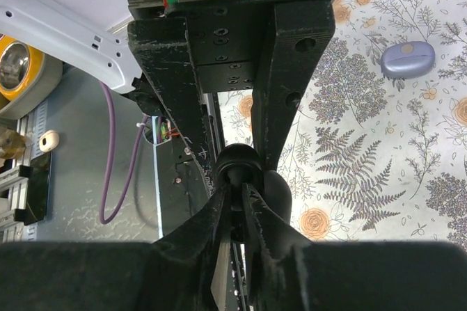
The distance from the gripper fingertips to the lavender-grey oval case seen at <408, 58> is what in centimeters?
35.5

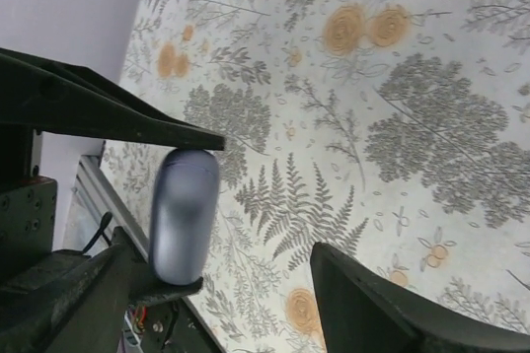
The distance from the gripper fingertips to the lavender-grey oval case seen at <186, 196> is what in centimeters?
2.9

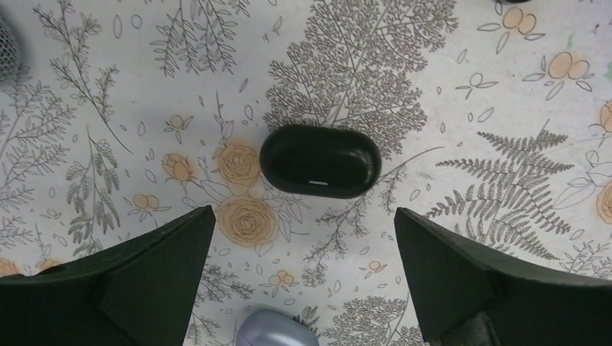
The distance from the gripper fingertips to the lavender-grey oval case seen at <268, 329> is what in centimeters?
11.5

